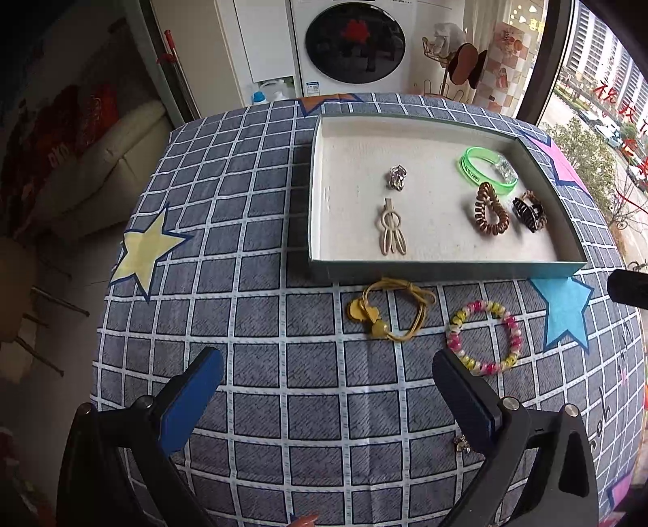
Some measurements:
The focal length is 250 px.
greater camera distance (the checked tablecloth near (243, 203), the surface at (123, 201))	surface at (123, 201)
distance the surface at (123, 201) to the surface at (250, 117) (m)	0.868
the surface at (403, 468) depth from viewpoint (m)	0.134
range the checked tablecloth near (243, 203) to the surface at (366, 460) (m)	0.261
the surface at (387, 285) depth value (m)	0.191
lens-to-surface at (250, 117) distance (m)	0.331
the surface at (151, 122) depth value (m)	0.741
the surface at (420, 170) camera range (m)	0.248
